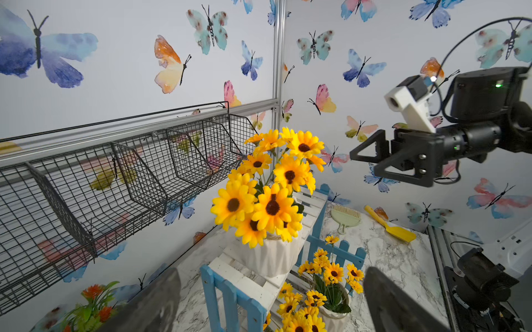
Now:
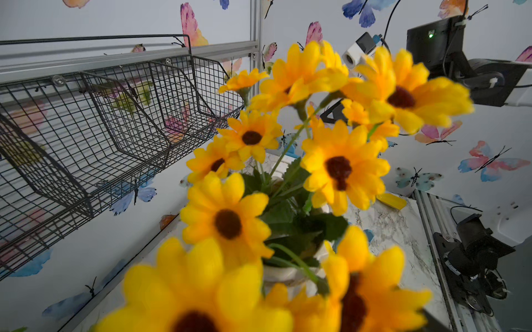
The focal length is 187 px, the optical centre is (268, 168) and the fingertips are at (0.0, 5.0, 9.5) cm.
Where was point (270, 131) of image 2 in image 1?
[265, 161]
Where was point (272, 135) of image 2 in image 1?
[266, 163]
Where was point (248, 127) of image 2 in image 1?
[256, 159]
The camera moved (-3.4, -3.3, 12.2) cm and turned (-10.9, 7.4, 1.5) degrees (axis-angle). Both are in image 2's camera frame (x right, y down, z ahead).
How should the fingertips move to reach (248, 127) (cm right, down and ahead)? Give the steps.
Match in image 1: (256, 159)
Lens distortion: small, but non-square pixels can throw off triangulation
Estimated depth ~ 12.1 cm
Right of the camera ~ -1.3 cm
Down from the camera ~ -2.5 cm
Offset = (right, down, depth) - fingertips = (-1.3, -2.5, 12.1) - (0.0, 5.0, 9.5) = (-1.3, -7.5, 2.6) cm
If I closed now, would that point be between the fingertips? no
